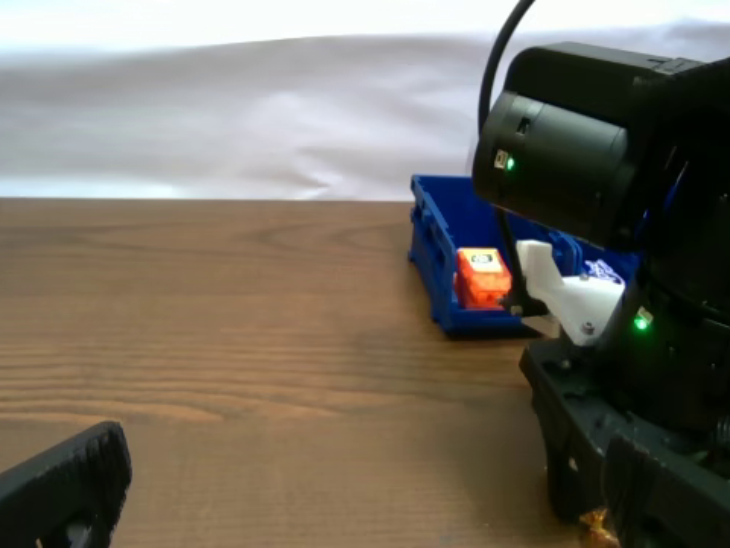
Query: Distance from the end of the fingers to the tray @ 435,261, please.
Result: Distance from the fingertips to the tray @ 435,261: 328 mm.
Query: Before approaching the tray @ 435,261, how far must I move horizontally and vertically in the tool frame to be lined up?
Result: You'd move 47 mm right and 100 mm down.
